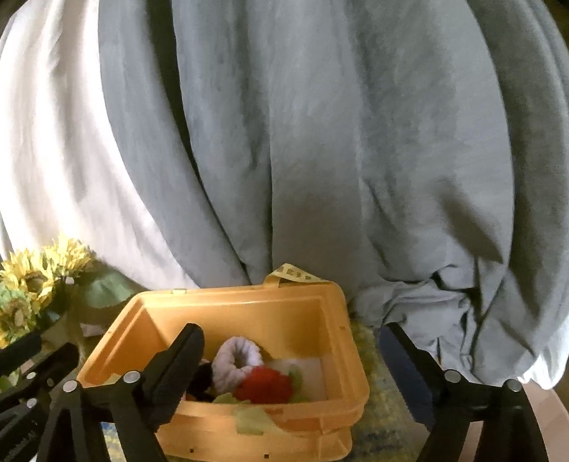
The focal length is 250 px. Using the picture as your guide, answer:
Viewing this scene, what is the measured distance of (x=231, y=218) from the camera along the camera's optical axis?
311 mm

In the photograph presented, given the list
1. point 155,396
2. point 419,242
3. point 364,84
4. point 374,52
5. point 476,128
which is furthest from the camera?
point 419,242

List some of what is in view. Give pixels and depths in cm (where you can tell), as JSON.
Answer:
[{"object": "bin", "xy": [247, 297], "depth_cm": 31.2}, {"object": "wooden table", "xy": [559, 421]}, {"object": "pale ring-shaped scrunchie", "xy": [237, 359]}]

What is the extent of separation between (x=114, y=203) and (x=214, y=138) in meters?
0.227

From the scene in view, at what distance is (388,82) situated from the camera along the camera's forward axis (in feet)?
0.784

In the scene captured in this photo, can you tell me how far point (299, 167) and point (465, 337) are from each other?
37.1 cm

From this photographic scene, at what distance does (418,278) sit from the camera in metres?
0.357

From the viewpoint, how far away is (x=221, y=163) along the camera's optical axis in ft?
0.915

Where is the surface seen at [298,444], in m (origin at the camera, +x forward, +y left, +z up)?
(0.185, -0.013, -0.221)

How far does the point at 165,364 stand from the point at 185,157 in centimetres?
24.9

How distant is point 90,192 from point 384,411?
0.547 m

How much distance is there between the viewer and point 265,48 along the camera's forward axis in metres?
0.226

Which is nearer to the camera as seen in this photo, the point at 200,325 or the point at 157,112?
the point at 157,112

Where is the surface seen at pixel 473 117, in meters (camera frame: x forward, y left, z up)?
(0.179, -0.191, 0.124)

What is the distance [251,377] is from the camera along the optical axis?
258mm

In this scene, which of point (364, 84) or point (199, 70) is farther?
point (364, 84)

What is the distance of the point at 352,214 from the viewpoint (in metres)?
0.290

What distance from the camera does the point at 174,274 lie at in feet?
1.364
